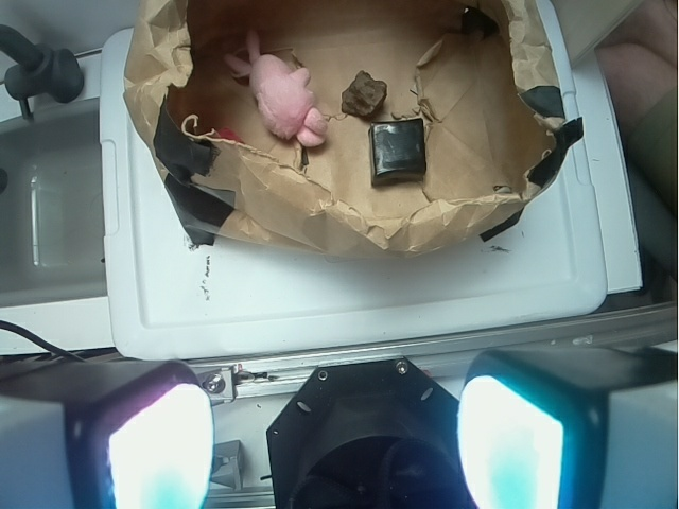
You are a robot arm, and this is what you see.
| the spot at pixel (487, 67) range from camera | 27.7 centimeters |
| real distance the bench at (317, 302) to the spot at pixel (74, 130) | 27.1 centimeters |
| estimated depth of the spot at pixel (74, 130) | 30.4 centimeters |
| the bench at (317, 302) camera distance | 28.1 centimeters |
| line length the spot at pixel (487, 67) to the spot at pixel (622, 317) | 23.9 centimeters |
